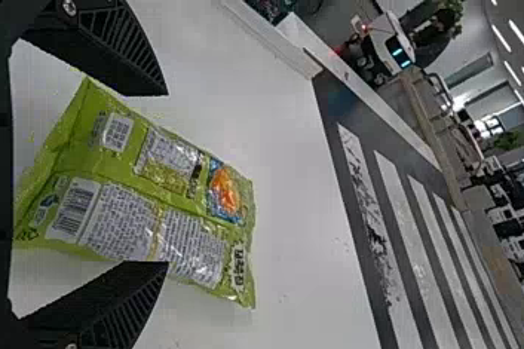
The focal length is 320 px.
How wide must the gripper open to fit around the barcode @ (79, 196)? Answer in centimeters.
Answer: 1.7cm
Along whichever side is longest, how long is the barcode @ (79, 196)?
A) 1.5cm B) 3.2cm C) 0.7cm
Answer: B)
